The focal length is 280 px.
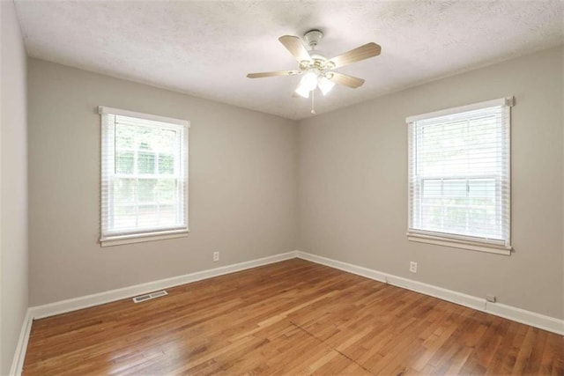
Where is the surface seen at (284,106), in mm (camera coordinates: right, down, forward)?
(34, -1247, 4234)

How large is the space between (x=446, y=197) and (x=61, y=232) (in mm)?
4145

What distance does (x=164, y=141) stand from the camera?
3.48 meters

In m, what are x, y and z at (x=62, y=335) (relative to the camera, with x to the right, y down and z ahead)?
(-1.87, 1.26, 2.34)

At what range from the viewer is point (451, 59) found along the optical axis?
268cm

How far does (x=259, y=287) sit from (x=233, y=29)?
9.37 feet

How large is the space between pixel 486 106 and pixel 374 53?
1657 mm

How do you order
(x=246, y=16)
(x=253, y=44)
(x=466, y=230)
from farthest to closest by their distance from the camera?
(x=466, y=230), (x=253, y=44), (x=246, y=16)

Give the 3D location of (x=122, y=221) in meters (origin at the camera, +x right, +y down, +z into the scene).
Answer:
(-1.83, 0.38, 3.16)

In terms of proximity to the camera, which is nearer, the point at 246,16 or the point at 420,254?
the point at 246,16

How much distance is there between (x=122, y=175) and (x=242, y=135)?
1788 millimetres

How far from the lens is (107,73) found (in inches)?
118

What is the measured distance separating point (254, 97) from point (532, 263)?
3.56 m

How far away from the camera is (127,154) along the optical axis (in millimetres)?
3182

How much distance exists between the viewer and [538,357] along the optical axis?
6.81 ft

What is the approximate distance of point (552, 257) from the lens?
247 centimetres

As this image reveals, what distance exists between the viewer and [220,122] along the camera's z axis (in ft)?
13.1

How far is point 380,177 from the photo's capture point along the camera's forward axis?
3.77 m

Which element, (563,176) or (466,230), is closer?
(563,176)

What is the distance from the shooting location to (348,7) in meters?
1.90

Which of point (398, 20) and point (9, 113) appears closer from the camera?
point (9, 113)

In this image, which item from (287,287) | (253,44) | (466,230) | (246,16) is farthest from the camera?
(287,287)

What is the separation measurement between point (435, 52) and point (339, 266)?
10.1 ft
